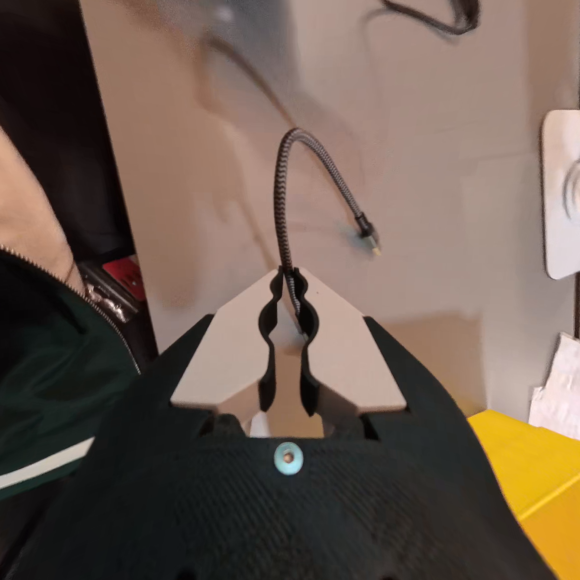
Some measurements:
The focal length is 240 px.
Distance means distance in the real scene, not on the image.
[INFO] Euclidean point x=339, y=204–point x=45, y=301: 24.0 cm
[INFO] point x=317, y=8 range from camera: 19.8 cm
[INFO] point x=383, y=362 camera depth: 7.5 cm
[INFO] point x=45, y=301/point x=505, y=285 closer to camera: point x=45, y=301
[INFO] distance camera to point x=155, y=216: 16.8 cm
[INFO] closer to camera (point x=339, y=204 vs point x=315, y=549): point x=315, y=549
[INFO] estimated 3D distance, point x=315, y=549 to point x=383, y=362: 4.8 cm
[INFO] point x=155, y=216 to point x=317, y=8 straight line: 21.5 cm
